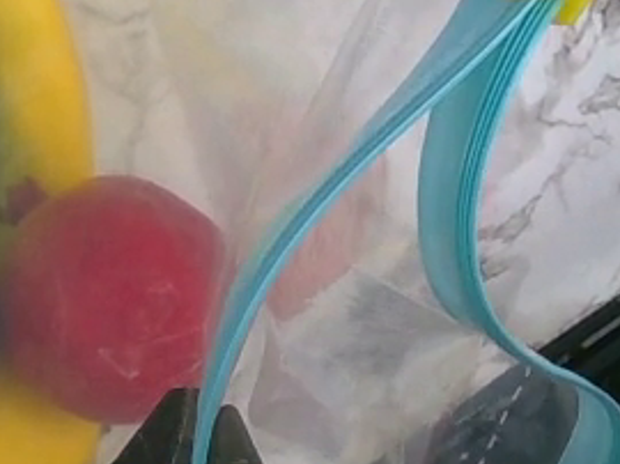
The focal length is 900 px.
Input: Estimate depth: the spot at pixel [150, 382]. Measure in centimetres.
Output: 25.7
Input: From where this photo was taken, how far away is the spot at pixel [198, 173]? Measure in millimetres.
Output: 365
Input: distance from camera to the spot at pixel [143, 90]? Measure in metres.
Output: 0.347
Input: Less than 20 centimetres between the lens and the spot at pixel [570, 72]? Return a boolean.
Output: False
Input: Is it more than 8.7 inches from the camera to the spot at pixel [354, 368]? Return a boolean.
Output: True
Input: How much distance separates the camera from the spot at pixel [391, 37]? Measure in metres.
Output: 0.412
